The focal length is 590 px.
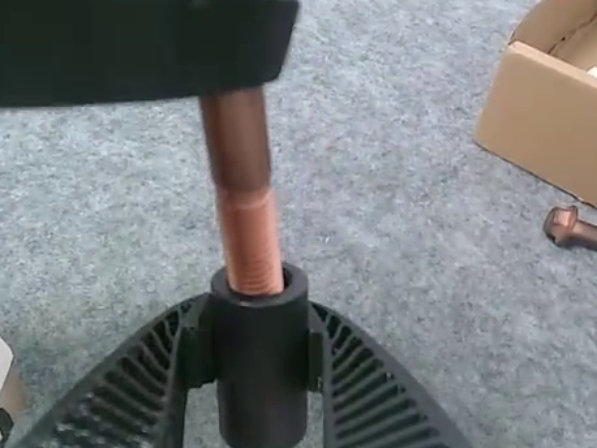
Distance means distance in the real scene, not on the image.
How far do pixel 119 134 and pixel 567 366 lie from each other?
257 millimetres

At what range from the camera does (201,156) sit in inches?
12.81

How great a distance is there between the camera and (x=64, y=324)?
0.860ft

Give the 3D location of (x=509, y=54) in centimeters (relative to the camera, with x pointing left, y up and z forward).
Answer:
(-10.3, 8.4, 28.9)

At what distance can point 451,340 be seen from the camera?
10.46 inches

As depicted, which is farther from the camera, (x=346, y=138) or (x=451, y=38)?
(x=451, y=38)

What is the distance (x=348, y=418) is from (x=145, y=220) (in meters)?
0.222

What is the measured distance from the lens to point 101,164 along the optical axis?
0.319 metres

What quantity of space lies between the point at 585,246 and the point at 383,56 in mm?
173

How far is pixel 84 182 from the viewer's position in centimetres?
31.0

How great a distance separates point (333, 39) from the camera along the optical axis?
0.391 metres

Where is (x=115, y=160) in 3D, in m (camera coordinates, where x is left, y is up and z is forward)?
(0.100, 0.035, 0.321)

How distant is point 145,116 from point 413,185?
0.524ft

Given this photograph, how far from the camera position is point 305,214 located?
0.304 meters

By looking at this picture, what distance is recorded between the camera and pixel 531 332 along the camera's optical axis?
26.9 centimetres

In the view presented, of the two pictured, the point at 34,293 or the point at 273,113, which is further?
the point at 273,113

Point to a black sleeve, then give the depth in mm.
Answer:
[256,374], 118 mm

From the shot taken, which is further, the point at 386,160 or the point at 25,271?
the point at 386,160
